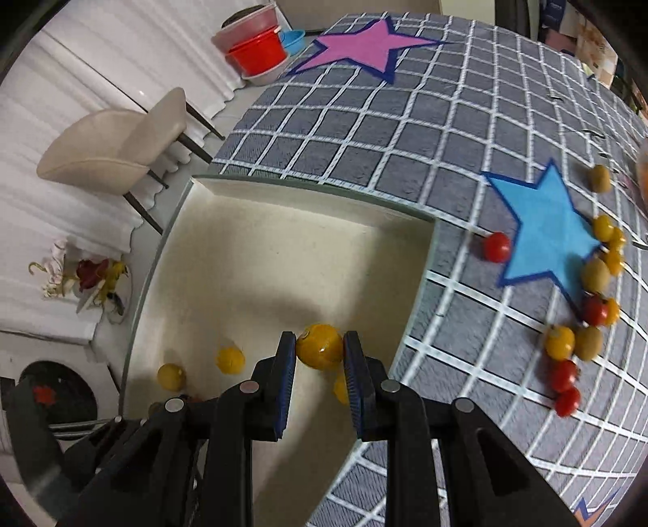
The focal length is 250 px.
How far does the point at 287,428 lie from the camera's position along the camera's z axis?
151mm

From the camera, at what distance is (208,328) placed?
0.192 metres

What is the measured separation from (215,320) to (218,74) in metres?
1.658

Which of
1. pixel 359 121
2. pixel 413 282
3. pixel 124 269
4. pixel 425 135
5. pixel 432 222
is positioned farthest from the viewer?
pixel 124 269

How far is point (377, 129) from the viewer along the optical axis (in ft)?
0.618

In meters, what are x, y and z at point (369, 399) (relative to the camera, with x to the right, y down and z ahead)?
(0.016, 0.039, 0.071)

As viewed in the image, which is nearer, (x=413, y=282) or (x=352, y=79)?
(x=413, y=282)

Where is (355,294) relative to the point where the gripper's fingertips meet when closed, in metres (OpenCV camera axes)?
(0.023, -0.025, 0.031)

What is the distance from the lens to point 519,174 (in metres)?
0.136

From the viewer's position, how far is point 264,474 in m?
0.146

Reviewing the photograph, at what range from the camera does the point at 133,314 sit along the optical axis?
3.604 ft

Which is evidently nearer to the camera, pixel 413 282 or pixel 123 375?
pixel 413 282

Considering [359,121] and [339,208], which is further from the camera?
[359,121]

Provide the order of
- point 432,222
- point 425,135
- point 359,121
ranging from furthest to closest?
point 359,121, point 425,135, point 432,222

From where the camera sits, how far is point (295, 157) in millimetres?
209

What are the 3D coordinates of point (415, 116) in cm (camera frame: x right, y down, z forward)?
(8.8, -14.5, 17.9)

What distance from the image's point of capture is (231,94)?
4.067 feet

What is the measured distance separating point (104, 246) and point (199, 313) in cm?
150.7

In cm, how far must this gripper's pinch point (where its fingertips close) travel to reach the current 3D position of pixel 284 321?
4.9

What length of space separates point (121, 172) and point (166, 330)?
80.4cm

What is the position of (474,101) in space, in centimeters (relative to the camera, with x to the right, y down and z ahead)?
(15.2, -16.9, 16.1)

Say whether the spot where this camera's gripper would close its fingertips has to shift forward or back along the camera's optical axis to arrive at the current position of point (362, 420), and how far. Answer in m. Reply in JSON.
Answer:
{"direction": "back", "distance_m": 0.064}

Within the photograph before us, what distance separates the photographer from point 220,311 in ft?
0.628

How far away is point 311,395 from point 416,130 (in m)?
0.224

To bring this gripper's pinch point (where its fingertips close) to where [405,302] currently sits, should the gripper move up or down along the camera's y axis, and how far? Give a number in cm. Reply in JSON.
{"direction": "up", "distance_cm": 2.0}

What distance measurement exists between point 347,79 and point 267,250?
0.717 feet

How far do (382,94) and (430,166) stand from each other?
0.106 metres
